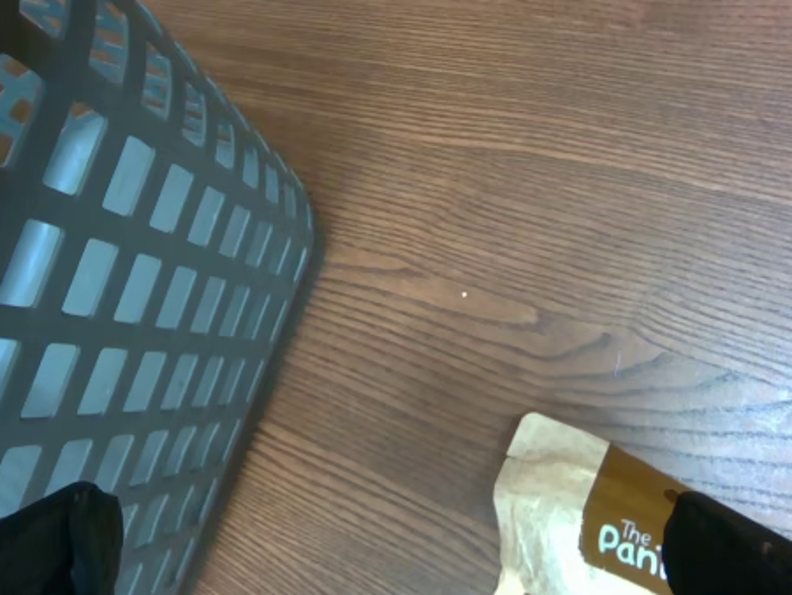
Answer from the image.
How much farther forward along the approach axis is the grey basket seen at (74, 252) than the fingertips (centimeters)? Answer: 9.7
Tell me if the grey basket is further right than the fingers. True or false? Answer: False
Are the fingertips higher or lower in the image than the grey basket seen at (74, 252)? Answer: Lower
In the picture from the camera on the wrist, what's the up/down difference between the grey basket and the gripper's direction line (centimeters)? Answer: up: 1.2
